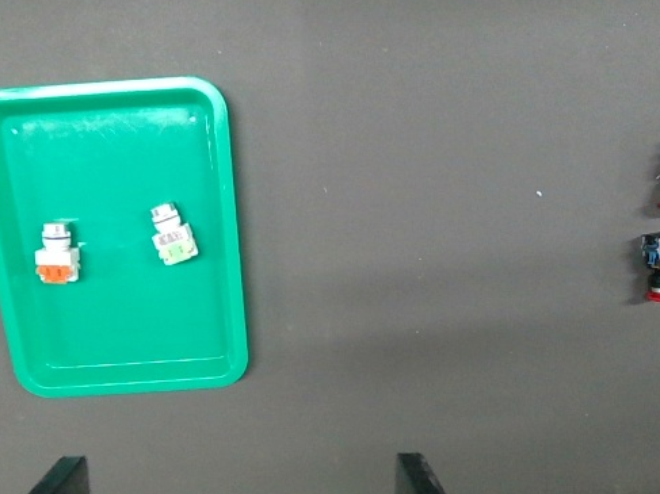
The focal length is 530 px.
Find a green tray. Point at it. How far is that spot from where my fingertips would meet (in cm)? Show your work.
Where the fingertips would meet: pixel (244, 489), depth: about 16.4 cm
Green tray: pixel (81, 156), depth: about 55.5 cm
Forward = object depth - fingertip depth = 55.5 - 16.4 = 39.1 cm
Right of the fingertips: about -19.8 cm
Down from the fingertips: about -20.6 cm
Straight-line distance = sqrt(forward^2 + right^2 + down^2) = sqrt(39.1^2 + (-19.8)^2 + (-20.6)^2) = 48.4 cm
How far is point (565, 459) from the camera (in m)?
0.661
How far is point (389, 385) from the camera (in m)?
0.630
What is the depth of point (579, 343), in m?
0.619
